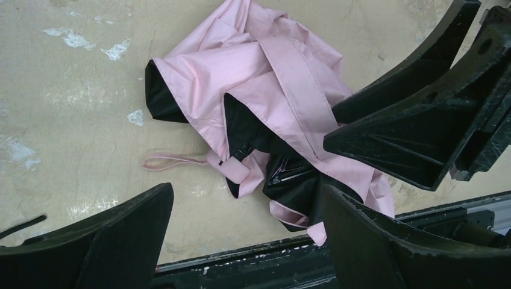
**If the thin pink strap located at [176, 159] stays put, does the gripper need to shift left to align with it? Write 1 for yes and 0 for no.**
1

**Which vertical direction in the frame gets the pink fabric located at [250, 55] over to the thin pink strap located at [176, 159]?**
down

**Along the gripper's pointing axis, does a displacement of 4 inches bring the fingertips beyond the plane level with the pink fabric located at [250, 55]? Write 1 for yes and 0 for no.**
0

